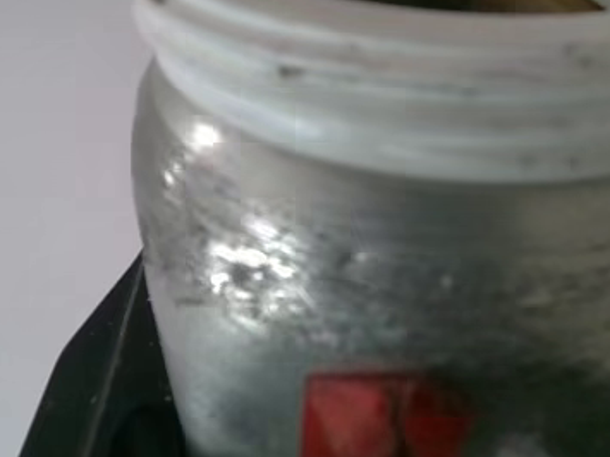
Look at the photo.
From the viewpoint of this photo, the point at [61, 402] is 63 millimetres away.
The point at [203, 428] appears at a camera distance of 62 millimetres.
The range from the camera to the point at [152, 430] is 63 millimetres.
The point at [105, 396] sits 62 millimetres from the camera.
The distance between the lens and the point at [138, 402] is 62 millimetres.
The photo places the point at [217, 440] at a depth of 62 millimetres.
